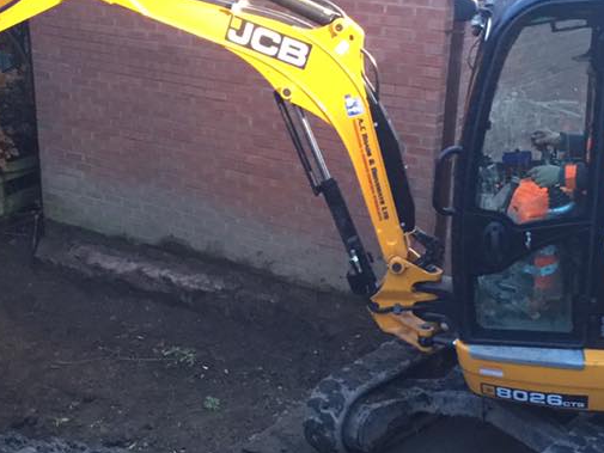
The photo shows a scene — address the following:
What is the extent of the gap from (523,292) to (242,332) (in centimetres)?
356

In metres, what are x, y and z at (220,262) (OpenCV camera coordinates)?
(-0.73, 0.32, 9.49)

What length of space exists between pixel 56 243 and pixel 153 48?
2.24 m

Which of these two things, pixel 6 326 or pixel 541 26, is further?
pixel 6 326

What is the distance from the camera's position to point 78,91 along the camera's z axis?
10001 millimetres

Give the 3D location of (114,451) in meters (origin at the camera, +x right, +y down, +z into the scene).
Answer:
(-1.08, 1.30, 6.01)

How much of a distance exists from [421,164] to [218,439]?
8.51 ft

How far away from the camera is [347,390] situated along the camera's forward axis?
632cm

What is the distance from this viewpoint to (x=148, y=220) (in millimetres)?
9913

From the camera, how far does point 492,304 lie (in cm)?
563

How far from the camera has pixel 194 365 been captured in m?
8.16

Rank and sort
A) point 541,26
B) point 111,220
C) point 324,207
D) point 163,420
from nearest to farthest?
point 541,26 < point 163,420 < point 324,207 < point 111,220

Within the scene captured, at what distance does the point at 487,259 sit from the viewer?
17.9 ft

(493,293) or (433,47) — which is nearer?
(493,293)

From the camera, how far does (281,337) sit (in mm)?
8537

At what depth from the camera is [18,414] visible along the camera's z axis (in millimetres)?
7374

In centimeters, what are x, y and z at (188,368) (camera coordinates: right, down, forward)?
(-88, 110, 811)

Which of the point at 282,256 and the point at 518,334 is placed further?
the point at 282,256

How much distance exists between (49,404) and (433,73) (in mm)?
3694

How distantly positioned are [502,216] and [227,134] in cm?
416

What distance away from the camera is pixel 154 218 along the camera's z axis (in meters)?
9.86

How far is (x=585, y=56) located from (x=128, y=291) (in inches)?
214

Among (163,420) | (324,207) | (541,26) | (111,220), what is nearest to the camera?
(541,26)
